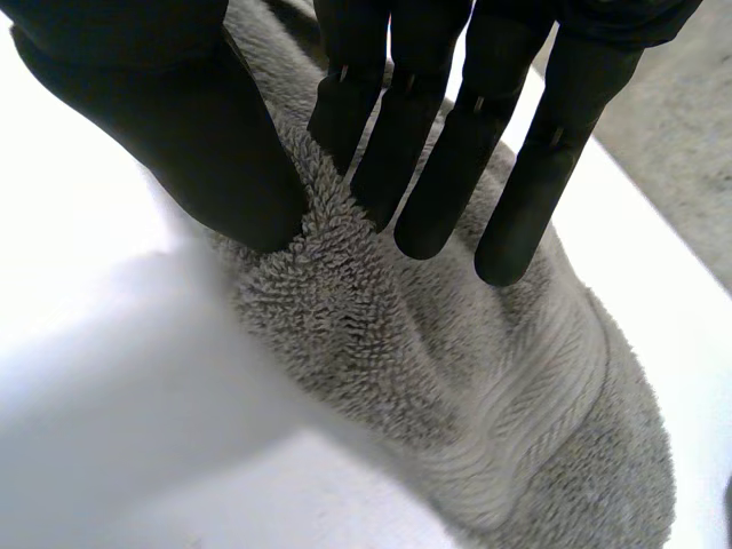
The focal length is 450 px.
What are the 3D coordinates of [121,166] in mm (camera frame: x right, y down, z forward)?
(-114, -49, 212)

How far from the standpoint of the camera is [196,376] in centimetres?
18.6

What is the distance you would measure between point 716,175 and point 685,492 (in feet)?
1.345

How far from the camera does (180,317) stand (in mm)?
194

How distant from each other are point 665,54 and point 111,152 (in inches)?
24.18

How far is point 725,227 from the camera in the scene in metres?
0.530

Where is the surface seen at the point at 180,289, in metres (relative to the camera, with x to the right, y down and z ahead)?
(-0.080, 0.008, 0.199)

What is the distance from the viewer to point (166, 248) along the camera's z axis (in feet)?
0.669

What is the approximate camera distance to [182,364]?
7.32 inches

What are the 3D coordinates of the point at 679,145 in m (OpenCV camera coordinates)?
(0.390, -0.153, 0.547)

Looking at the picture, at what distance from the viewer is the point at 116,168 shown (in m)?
0.211

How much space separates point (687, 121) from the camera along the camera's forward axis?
0.535m

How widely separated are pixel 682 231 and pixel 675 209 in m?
0.029

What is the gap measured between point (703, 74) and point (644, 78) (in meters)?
0.061

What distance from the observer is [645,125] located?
56.7 centimetres

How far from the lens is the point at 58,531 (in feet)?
0.492
